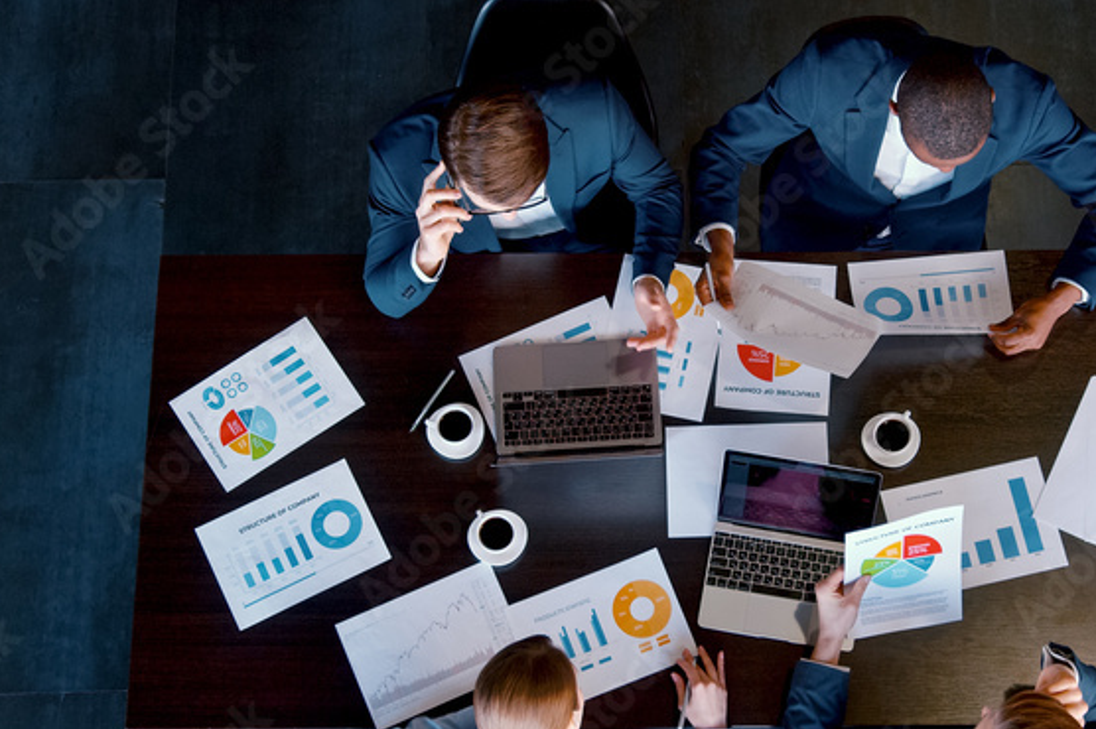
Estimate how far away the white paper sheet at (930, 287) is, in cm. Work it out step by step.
Endpoints: (852, 300), (1009, 288)
Real size ≈ 29.6 cm
Apparent size = sqrt((1009 - 852)^2 + (300 - 288)^2) = 157 px
Focal length ≈ 1090 px
Depth = focal length * real size / apparent size = 1090 * 29.6 / 157 = 205.5 cm
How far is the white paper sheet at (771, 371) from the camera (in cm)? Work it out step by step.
Endpoints: (771, 263), (771, 413)
Real size ≈ 27.2 cm
Apparent size = 413 - 263 = 150 px
Depth = focal length * real size / apparent size = 1090 * 27.2 / 150 = 197.7 cm
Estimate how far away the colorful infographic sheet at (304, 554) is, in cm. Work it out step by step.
Endpoints: (216, 580), (368, 506)
Real size ≈ 29.4 cm
Apparent size = sqrt((368 - 216)^2 + (580 - 506)^2) = 169 px
Depth = focal length * real size / apparent size = 1090 * 29.4 / 169 = 189.6 cm
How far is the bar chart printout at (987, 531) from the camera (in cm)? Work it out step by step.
Endpoints: (885, 515), (1044, 479)
Real size ≈ 28.5 cm
Apparent size = sqrt((1044 - 885)^2 + (515 - 479)^2) = 163 px
Depth = focal length * real size / apparent size = 1090 * 28.5 / 163 = 190.6 cm
